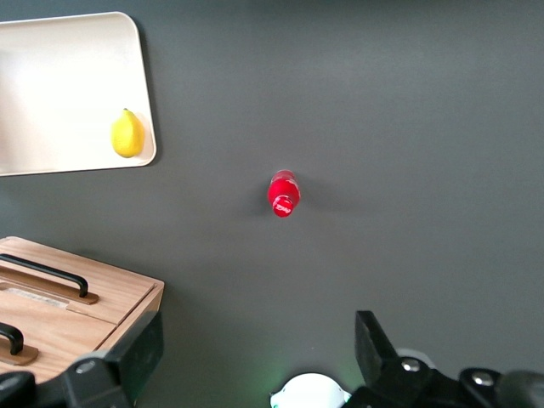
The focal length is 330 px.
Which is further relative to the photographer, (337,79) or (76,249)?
(76,249)

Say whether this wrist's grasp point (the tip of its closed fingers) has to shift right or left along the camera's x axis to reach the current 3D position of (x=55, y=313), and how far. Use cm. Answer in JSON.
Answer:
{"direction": "left", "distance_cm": 34.0}

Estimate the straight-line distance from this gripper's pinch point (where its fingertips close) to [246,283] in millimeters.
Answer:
534

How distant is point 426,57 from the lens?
0.563 meters

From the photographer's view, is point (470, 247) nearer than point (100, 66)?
No

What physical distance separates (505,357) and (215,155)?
2.443 feet

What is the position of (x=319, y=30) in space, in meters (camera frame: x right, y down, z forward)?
(0.074, -0.300, 0.560)

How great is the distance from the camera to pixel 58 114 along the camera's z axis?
605 millimetres

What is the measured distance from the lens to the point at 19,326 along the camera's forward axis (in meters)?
0.478

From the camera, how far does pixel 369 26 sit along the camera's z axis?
555 mm

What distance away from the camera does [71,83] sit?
1.940ft

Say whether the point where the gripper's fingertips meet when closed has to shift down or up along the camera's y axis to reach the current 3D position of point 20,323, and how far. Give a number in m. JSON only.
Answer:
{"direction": "down", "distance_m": 0.124}

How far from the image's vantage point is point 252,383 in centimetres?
73.2

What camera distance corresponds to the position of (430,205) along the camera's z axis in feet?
2.049

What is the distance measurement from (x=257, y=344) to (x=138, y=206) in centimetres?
38.6

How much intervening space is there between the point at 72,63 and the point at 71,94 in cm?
5.5

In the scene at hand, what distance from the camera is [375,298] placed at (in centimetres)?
67.5

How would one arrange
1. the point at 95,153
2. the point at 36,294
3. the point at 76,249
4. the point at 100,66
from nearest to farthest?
the point at 36,294, the point at 100,66, the point at 95,153, the point at 76,249

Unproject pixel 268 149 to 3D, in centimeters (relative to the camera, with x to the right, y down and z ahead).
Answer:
(-1.4, -10.3, 61.0)

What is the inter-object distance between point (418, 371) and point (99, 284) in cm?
64.1

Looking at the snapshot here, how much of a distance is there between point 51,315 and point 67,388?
0.526m

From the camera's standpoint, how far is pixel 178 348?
717mm

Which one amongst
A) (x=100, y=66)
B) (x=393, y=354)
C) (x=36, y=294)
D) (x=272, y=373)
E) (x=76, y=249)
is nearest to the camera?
(x=393, y=354)

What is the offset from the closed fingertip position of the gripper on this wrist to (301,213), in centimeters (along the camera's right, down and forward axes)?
(5.9, -3.5, 48.2)

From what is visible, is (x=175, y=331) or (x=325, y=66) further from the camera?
(x=175, y=331)

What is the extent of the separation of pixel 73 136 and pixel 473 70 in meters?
0.737

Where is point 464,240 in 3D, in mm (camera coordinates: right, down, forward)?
(371, 72, 640)
